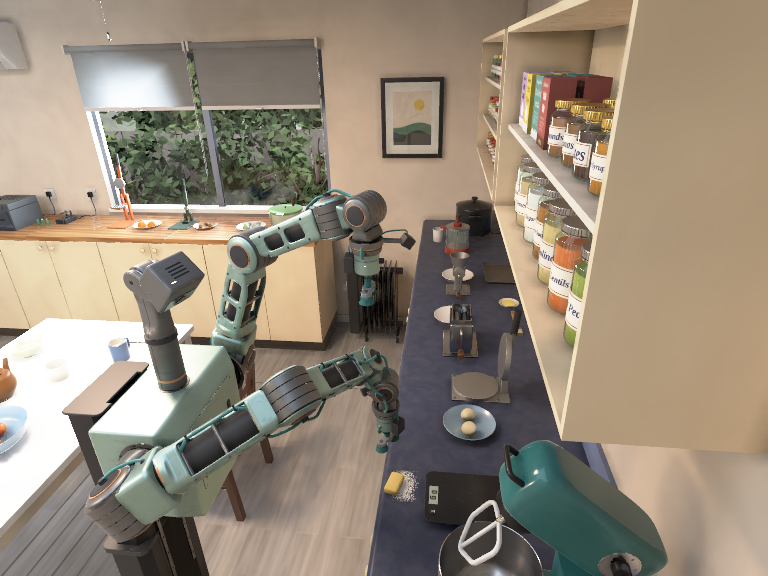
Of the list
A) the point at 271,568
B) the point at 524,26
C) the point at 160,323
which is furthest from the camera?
the point at 271,568

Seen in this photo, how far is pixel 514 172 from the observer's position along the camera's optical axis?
1.702 metres

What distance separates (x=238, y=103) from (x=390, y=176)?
116.6 centimetres

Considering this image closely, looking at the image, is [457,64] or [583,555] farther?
[457,64]

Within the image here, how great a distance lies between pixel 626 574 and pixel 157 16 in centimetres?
382.9

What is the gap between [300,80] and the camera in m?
3.243

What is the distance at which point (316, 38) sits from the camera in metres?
3.082

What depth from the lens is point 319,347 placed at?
11.962 feet

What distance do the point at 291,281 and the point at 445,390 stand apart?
6.166 feet

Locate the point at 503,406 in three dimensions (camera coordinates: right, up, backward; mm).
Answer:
(411, -407, -1663)

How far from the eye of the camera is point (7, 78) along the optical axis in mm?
3519

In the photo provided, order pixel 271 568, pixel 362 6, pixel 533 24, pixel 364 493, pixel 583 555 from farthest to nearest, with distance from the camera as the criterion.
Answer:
1. pixel 362 6
2. pixel 364 493
3. pixel 271 568
4. pixel 533 24
5. pixel 583 555

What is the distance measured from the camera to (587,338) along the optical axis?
63.2 cm

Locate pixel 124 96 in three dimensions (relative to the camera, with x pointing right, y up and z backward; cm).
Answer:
(-184.1, 135.9, -343.2)

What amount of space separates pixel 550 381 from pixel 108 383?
0.967 m

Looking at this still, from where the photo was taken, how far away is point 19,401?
6.533 feet

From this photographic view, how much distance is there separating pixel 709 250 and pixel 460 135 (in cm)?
292.2

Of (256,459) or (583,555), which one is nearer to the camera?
(583,555)

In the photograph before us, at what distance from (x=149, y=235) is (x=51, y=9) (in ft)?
5.374

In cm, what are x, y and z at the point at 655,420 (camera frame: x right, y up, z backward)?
(37.8, -18.5, -67.4)

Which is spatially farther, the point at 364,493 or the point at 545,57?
the point at 364,493

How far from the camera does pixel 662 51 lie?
484 mm

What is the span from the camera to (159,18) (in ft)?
10.562
